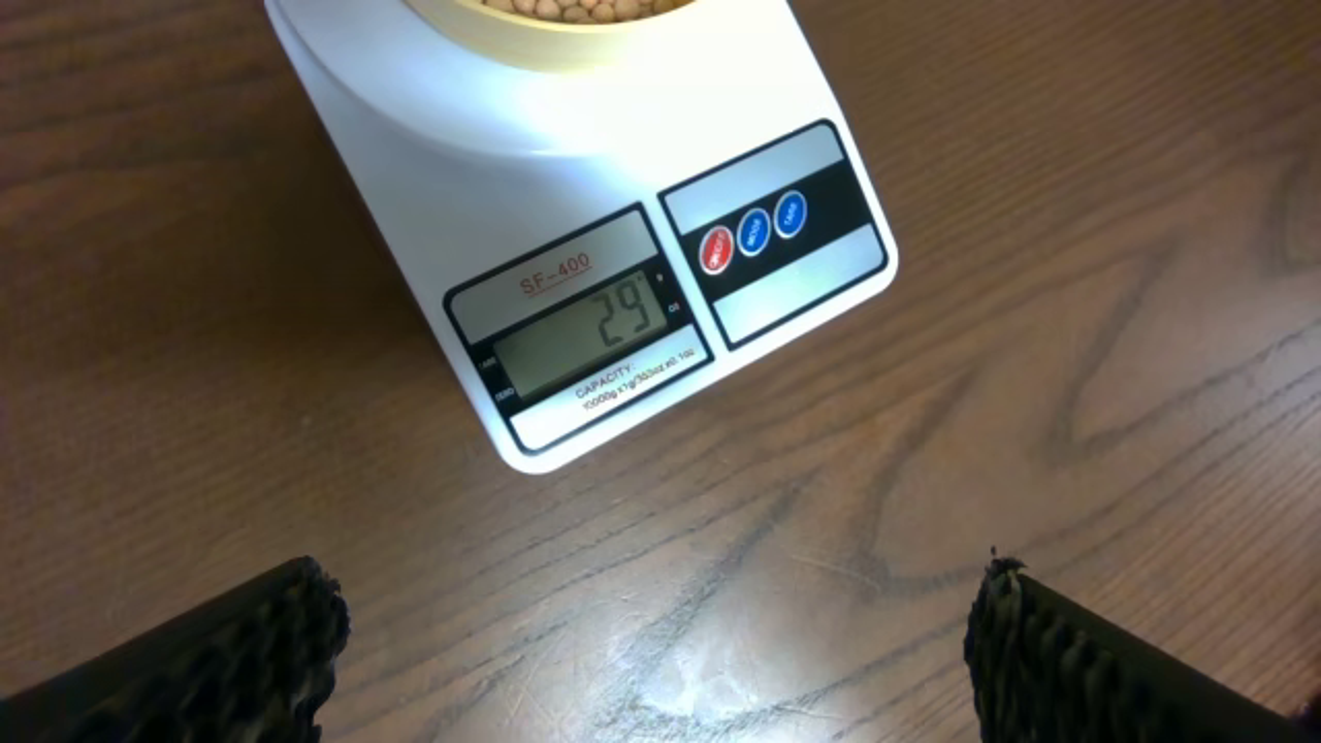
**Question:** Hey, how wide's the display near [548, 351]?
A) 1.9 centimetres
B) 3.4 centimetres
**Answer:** A

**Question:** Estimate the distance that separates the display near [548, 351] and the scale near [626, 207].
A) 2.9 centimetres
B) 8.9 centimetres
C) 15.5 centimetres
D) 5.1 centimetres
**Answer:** D

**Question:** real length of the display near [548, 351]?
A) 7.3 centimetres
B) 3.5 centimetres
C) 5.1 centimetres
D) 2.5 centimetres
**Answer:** C

